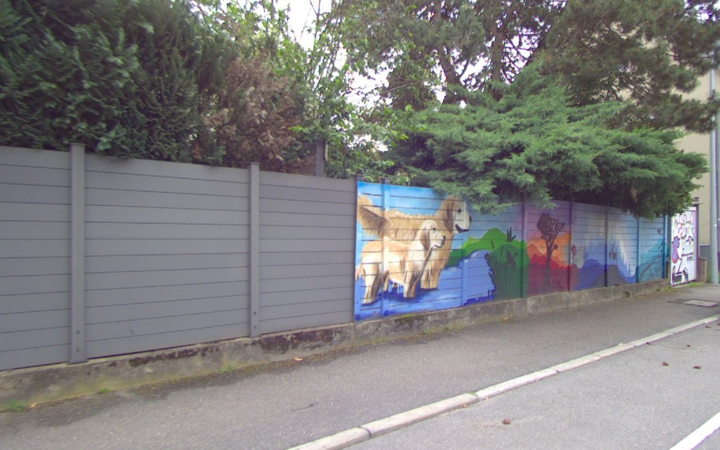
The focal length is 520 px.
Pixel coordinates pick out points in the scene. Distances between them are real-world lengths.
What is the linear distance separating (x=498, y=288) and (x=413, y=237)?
91.2 inches

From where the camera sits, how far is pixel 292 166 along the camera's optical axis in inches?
275

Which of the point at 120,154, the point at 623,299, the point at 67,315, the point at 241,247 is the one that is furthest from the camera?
the point at 623,299

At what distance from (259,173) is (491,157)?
451 centimetres

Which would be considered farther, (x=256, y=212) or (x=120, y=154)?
(x=256, y=212)

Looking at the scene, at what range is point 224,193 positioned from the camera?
18.3ft

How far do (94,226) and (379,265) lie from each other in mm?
3663

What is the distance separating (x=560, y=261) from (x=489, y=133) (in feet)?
12.1

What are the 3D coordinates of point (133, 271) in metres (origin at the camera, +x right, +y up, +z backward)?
(-2.16, -0.43, -4.95)

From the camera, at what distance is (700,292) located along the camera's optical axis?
13225 millimetres

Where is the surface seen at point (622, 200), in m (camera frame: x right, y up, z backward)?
(5.65, 0.50, -11.27)

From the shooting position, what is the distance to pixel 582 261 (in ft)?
36.5

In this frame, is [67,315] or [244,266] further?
[244,266]

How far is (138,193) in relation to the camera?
16.3 ft

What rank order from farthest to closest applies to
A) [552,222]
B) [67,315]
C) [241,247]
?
[552,222], [241,247], [67,315]

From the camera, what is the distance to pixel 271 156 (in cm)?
613

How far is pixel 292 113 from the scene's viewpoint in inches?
273

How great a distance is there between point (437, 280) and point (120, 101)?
5.03 m

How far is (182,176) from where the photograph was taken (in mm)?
5239

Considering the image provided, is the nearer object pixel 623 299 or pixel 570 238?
pixel 570 238

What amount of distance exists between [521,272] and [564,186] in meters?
2.35

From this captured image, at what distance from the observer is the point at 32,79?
4226 mm

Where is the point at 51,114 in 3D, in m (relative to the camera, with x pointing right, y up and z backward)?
(-2.76, 0.95, -4.63)
